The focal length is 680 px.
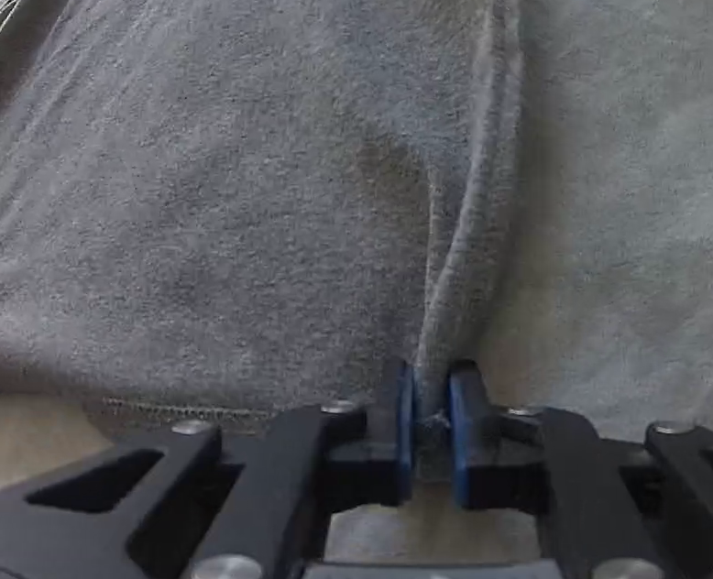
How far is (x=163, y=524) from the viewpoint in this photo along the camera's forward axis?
0.073 m

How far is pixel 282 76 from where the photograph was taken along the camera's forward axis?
0.230 meters

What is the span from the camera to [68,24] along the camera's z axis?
358mm

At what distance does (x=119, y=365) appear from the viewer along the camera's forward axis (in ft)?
0.639

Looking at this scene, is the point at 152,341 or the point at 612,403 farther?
the point at 152,341

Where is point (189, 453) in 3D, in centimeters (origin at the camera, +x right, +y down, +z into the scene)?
(-2.2, 2.1, 8.5)

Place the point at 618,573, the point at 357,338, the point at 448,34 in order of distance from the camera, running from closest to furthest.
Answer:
the point at 618,573 < the point at 357,338 < the point at 448,34

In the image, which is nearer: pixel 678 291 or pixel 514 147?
pixel 678 291

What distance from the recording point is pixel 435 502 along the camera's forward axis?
0.453ft

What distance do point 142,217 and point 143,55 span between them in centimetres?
9.9

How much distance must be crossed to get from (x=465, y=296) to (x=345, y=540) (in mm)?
61

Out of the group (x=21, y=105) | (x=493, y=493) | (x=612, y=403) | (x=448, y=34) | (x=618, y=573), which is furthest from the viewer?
(x=21, y=105)

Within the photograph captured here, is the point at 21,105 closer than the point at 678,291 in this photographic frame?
No

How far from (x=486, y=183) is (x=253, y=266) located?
0.075m

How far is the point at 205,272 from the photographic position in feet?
0.693

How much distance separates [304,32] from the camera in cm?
23.2

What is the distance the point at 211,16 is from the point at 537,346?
210 mm

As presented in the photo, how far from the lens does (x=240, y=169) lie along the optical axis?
0.727 feet

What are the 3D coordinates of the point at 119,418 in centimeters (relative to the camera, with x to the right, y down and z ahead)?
(-6.8, 3.8, 18.7)

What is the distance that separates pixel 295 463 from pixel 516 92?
127 mm

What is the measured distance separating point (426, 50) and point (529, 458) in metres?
0.142

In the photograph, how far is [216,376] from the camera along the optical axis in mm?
175

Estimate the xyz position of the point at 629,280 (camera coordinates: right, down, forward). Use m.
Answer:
(0.062, -0.001, 0.147)
